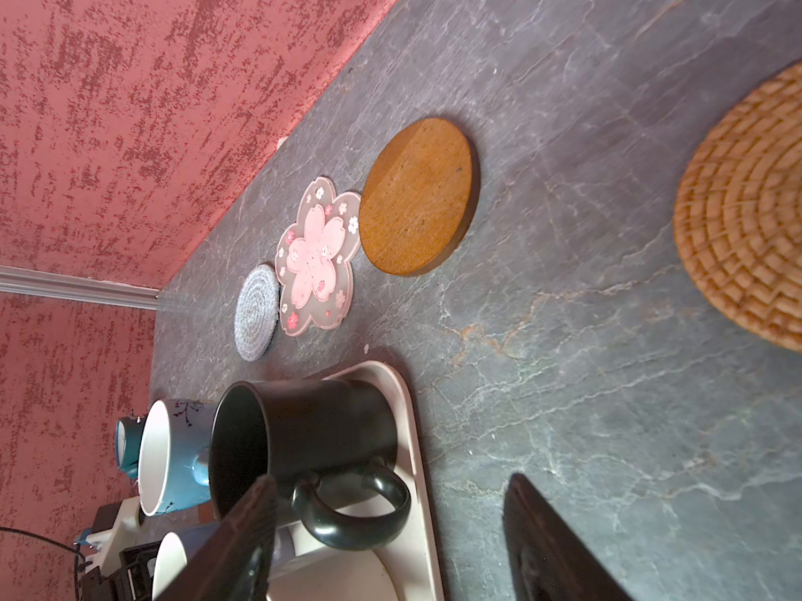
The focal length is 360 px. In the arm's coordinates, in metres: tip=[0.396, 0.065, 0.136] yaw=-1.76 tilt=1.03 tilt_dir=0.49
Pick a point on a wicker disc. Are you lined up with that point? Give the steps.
Wicker disc: at (789, 216)
Where the gripper would land if lowered vertically: (569, 457)
Gap right in the image ≈ 0.092 m
Gap up in the image ≈ 0.086 m
Image right, in the arm's axes = (cos(yaw), sin(yaw)) = (cos(-1.76), sin(-1.76)) = (-0.188, -0.982)
Image up, in the arm's axes = (-sin(yaw), cos(yaw)) = (0.982, -0.188)
Move = gap right × image right + gap up × image up = 0.092 × (-0.188, -0.982) + 0.086 × (0.982, -0.188) = (0.067, -0.107) m
Goal = tip + move = (0.396, 0.065) + (0.067, -0.107) = (0.463, -0.042) m
Distance to move = √(0.067² + (-0.107)²) = 0.126 m
Lined up (within 0.02 m)? 0.126 ≥ 0.02, so no
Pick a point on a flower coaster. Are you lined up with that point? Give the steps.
Flower coaster: at (318, 245)
Where the gripper would land if lowered vertically: (569, 457)
Gap right in the image ≈ -0.212 m
Gap up in the image ≈ 0.164 m
Image right, in the arm's axes = (cos(yaw), sin(yaw)) = (cos(-1.76), sin(-1.76)) = (-0.188, -0.982)
Image up, in the arm's axes = (-sin(yaw), cos(yaw)) = (0.982, -0.188)
Move = gap right × image right + gap up × image up = -0.212 × (-0.188, -0.982) + 0.164 × (0.982, -0.188) = (0.201, 0.177) m
Goal = tip + move = (0.396, 0.065) + (0.201, 0.177) = (0.597, 0.242) m
Distance to move = √(0.201² + 0.177²) = 0.268 m
Lined up (within 0.02 m)? 0.268 ≥ 0.02, so no
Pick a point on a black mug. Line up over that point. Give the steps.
Black mug: at (311, 432)
Where the gripper would land if lowered vertically: (569, 457)
Gap right in the image ≈ -0.111 m
Gap up in the image ≈ 0.008 m
Image right, in the arm's axes = (cos(yaw), sin(yaw)) = (cos(-1.76), sin(-1.76)) = (-0.188, -0.982)
Image up, in the arm's axes = (-sin(yaw), cos(yaw)) = (0.982, -0.188)
Move = gap right × image right + gap up × image up = -0.111 × (-0.188, -0.982) + 0.008 × (0.982, -0.188) = (0.029, 0.107) m
Goal = tip + move = (0.396, 0.065) + (0.029, 0.107) = (0.425, 0.172) m
Distance to move = √(0.029² + 0.107²) = 0.111 m
Lined up before moving (within 0.02 m)? 0.111 ≥ 0.02, so no
